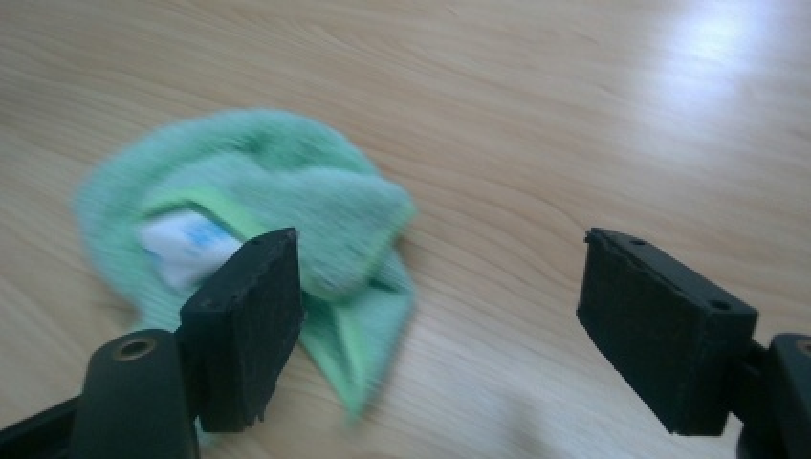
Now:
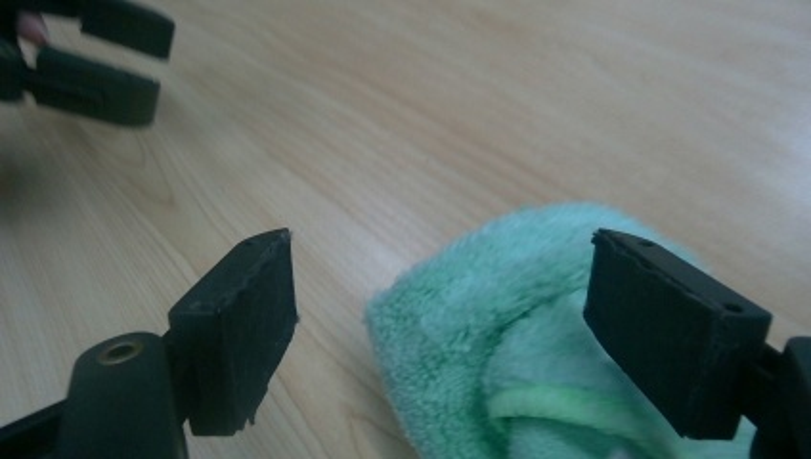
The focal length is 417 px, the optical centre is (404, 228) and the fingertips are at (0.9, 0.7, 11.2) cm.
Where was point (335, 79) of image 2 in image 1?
[103, 76]
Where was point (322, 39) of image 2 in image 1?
[93, 47]
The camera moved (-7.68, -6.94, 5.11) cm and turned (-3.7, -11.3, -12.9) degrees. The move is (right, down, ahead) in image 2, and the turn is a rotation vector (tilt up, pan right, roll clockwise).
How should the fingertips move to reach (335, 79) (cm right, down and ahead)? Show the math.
Match in image 1: (103, 76)
Lens distortion: small
Corrected for the turn = (103, 76) rotated by (3.7, 11.3, 12.9) degrees = (246, 12)
Parallax in x = 246 - 335 = -89 px
Pixels from centre = 246 - 404 = -158 px
Depth = (focal length × move right - pixels from centre × move ahead) / parallax = (417 × (-7.68) - (-158) × 5.11) / (-89) = (-3202.56 - (-807.38)) / (-89) = -2395.18 / (-89) = 26.9 cm
Right of the camera = (x - centre x) × depth / focal length = (335 - 404) × 26.9 / 417 = -4.5 cm
Down from the camera = (y - centre y) × depth / focal length = (79 - 228) × 26.9 / 417 = -9.6 cm
From the fingertips = (right, down, depth) - fingertips = (-4.5, -9.6, 26.9) - (0.9, 0.7, 11.2) = (-5.4, -10.3, 15.7) cm
Would the fingertips close on that exact spot? no
